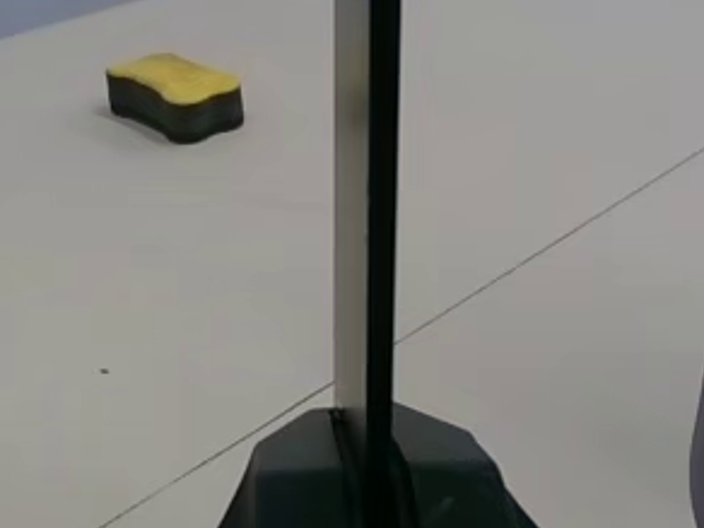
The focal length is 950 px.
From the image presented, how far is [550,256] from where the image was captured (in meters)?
0.331

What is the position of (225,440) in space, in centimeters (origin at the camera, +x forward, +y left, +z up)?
(24.8, 3.4, -4.7)

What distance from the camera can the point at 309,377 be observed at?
27.3cm

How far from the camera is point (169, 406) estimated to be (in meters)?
0.263

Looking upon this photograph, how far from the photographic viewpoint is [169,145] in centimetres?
44.1

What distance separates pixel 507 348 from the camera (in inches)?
11.07

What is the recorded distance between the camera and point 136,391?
269 mm

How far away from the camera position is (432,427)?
8.1 centimetres

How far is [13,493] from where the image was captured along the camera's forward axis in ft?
0.758

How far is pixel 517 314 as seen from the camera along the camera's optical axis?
29.7cm

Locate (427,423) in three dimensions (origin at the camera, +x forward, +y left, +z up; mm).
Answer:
(82, -6, -14)
